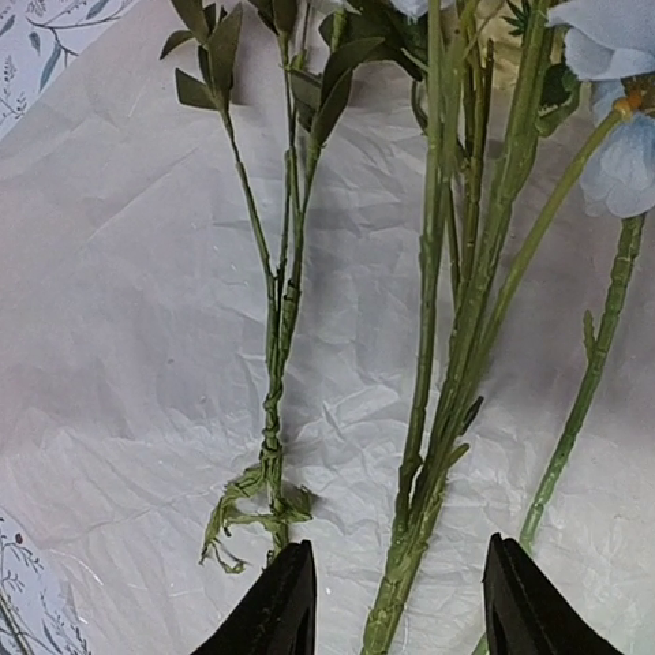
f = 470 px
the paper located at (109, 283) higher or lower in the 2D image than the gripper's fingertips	higher
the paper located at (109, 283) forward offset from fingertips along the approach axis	4.7 in
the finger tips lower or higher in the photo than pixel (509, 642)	higher
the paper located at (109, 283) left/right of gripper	left
